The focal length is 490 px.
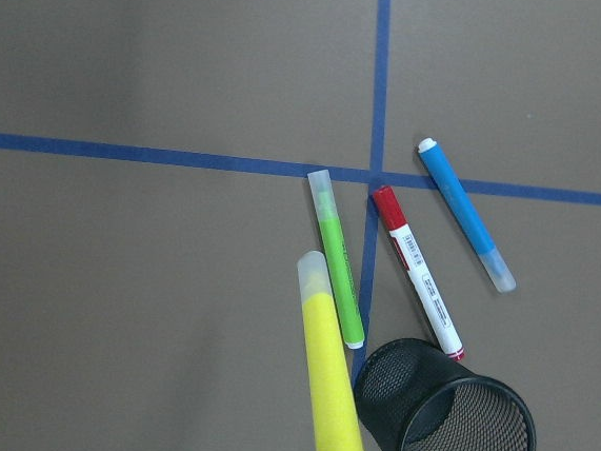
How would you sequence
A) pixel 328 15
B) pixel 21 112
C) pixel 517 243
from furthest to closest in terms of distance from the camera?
1. pixel 517 243
2. pixel 328 15
3. pixel 21 112

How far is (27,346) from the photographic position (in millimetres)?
331

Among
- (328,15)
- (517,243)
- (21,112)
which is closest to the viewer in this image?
(21,112)

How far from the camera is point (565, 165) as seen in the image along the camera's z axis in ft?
1.298

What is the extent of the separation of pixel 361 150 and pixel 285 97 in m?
0.068

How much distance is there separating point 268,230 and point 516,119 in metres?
0.216

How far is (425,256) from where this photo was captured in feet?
1.242

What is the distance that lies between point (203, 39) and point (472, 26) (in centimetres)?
20.5

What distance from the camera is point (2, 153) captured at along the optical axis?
324mm

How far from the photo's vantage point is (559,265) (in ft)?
1.307

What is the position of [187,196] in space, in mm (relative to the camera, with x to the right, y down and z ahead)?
(-79, -20, 345)

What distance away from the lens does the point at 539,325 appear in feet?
1.303

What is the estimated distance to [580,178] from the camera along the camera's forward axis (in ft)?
1.308

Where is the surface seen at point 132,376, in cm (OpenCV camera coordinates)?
(-11.8, 10.6, 34.3)

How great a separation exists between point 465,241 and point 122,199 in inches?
10.18

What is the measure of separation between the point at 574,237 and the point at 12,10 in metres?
0.448

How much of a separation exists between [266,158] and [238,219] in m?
0.049

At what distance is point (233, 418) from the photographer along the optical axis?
356 millimetres

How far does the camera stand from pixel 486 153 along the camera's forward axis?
0.384 meters

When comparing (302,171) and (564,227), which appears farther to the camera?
(564,227)

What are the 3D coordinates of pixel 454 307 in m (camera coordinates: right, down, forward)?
(0.122, 0.065, 0.384)

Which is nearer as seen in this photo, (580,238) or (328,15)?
(328,15)

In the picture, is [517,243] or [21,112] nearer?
[21,112]
